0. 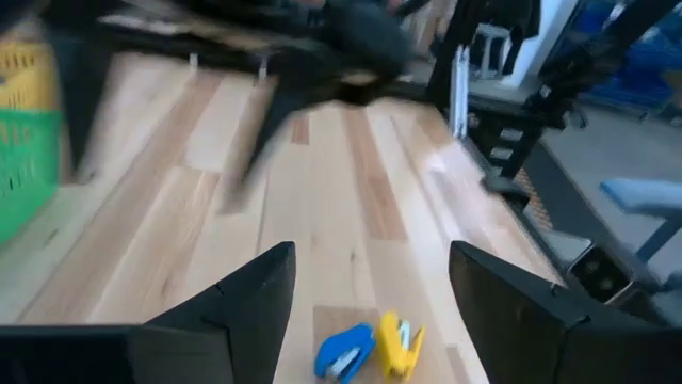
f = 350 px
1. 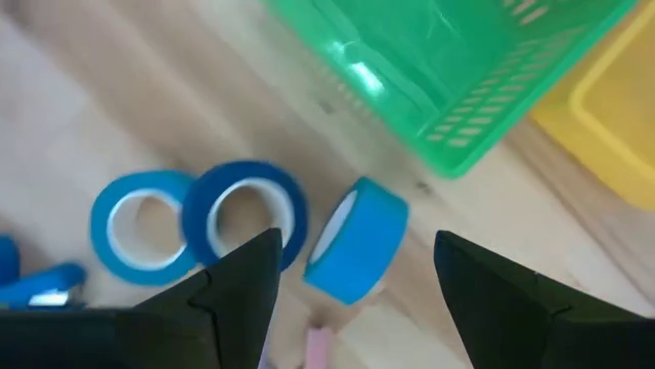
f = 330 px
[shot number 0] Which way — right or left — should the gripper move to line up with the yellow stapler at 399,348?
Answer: right
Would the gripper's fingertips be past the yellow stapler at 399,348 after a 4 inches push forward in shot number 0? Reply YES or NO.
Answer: YES
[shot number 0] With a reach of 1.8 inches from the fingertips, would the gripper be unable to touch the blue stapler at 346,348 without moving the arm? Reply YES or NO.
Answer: YES
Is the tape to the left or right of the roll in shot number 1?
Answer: right
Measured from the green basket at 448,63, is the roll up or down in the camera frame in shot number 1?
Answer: down
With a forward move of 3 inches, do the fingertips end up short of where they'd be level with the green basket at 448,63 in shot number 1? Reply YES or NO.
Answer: YES
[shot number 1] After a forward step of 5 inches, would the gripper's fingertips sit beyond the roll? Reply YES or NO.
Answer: YES
